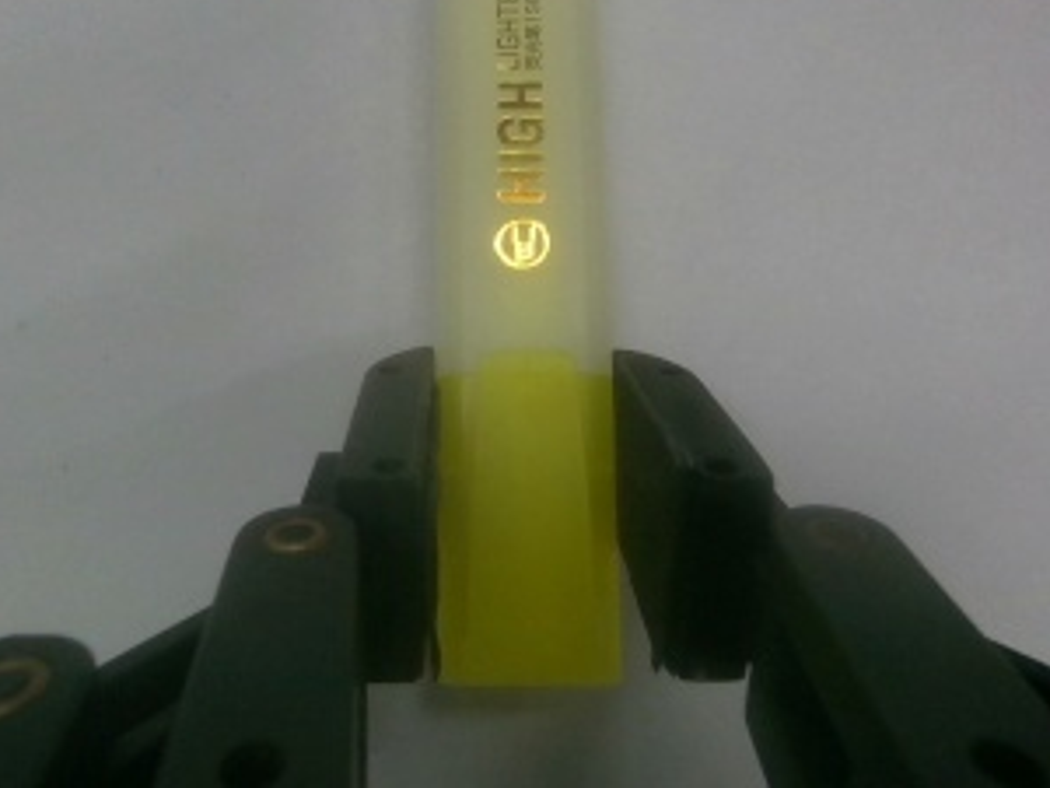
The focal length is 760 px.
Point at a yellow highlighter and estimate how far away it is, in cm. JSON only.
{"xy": [526, 383], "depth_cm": 9.1}
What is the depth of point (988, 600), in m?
0.113
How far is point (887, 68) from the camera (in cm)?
13.4
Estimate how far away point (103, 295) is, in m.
0.118
